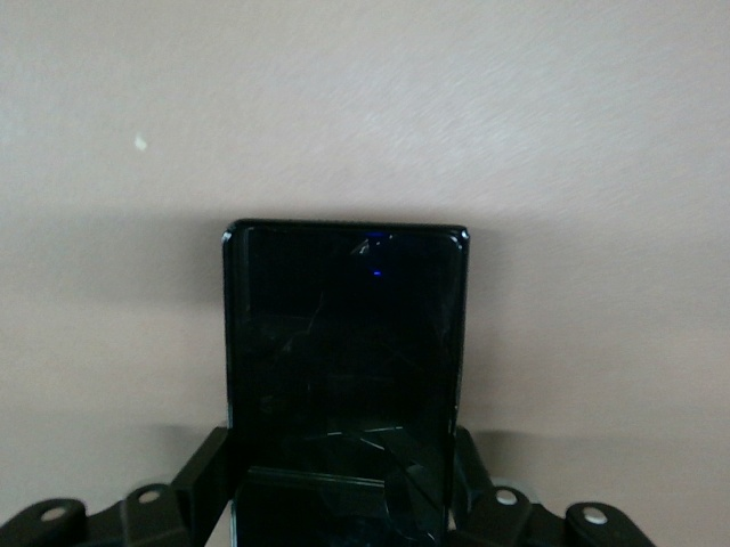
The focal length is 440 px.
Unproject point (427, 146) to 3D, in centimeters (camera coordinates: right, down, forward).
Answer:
(1.7, -3.8, 12.8)

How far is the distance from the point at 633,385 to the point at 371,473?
0.287 feet

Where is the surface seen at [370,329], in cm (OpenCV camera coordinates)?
(0.0, 1.5, 12.5)

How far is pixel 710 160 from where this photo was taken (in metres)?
0.126

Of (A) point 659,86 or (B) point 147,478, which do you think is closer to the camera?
(A) point 659,86

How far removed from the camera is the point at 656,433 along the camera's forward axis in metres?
0.143

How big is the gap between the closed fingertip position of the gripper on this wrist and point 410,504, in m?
0.040

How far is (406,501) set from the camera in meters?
0.132

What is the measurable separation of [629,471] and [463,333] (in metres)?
0.079

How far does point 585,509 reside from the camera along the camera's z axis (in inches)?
4.03

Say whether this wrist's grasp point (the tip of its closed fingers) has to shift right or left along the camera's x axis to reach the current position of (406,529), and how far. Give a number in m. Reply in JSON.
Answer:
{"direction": "right", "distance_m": 0.022}

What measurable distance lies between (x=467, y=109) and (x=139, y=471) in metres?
0.161

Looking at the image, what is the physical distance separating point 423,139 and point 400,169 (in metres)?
0.011

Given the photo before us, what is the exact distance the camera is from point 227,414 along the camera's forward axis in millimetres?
135

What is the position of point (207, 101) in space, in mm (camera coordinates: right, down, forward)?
(-47, -51, 128)

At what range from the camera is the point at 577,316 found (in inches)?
5.37

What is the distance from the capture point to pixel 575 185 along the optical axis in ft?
0.422

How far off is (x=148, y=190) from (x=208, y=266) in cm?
2.9

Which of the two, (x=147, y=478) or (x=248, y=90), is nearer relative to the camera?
(x=248, y=90)

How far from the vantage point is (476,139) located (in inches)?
5.01

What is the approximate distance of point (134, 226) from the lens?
0.447 feet

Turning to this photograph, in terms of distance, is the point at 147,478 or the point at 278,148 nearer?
the point at 278,148

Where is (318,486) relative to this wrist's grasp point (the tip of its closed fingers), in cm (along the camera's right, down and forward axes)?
(-0.5, 0.1, -3.0)

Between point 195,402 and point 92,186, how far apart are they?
7.6 centimetres
